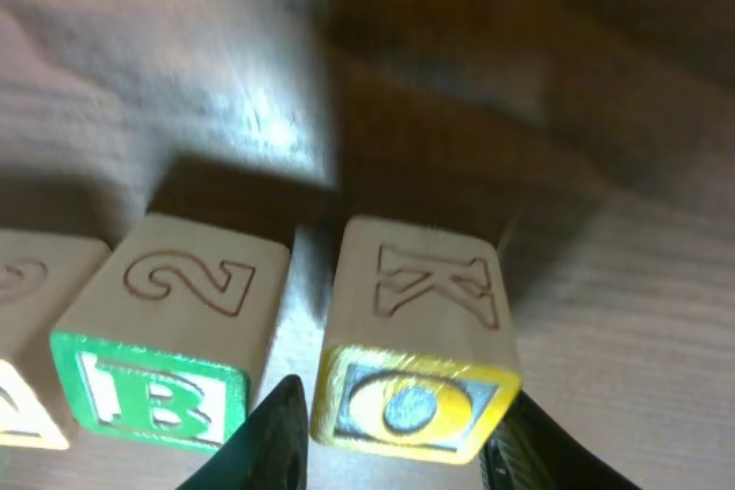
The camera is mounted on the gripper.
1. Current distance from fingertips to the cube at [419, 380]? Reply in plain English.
That's about 3.2cm.
